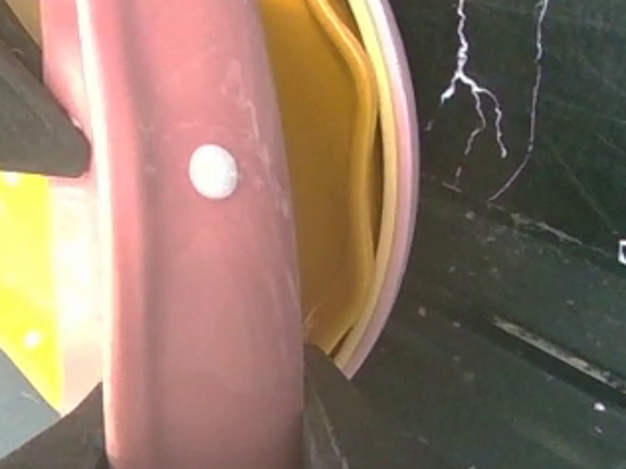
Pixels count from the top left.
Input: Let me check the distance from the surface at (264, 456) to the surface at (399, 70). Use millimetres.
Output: Somewhere around 117 millimetres.
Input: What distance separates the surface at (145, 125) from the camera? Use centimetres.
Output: That's 10.7 centimetres.
